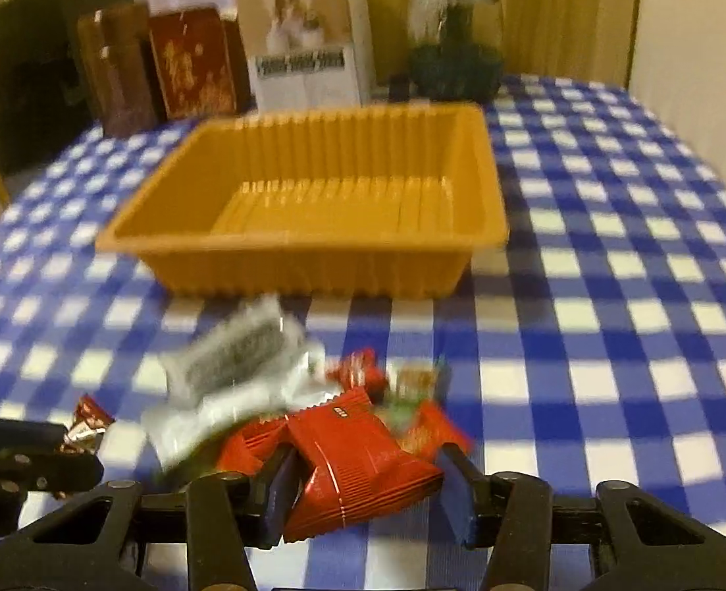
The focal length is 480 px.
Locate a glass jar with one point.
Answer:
(453,37)

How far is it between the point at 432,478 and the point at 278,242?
18.7 cm

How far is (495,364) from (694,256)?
0.717 feet

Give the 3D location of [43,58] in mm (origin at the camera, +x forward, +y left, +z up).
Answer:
(706, 598, 461)

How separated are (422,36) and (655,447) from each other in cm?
51.9

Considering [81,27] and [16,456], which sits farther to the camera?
[81,27]

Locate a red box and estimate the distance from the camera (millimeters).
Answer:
(197, 60), 572 millimeters

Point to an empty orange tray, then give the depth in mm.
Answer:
[473,176], 341 mm

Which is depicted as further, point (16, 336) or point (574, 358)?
point (16, 336)

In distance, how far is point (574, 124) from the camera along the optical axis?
1.753 ft

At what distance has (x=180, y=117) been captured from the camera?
0.633 m

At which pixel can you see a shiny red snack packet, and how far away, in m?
(356,466), 0.131 m

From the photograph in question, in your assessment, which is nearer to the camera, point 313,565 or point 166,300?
point 313,565

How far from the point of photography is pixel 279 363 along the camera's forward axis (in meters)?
0.279

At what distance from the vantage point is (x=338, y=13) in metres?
0.494

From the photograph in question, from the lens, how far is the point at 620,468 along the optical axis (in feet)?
0.720

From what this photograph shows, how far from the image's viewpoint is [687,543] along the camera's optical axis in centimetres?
6.2

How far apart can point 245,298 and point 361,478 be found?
0.239m

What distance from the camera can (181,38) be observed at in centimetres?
55.1

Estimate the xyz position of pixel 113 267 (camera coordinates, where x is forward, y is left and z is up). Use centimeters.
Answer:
(39.4, 21.9, 2.8)

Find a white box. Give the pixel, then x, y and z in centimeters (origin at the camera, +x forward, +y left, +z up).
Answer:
(309, 37), at (51.7, 6.2, 30.1)

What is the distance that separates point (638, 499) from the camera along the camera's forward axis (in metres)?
0.075
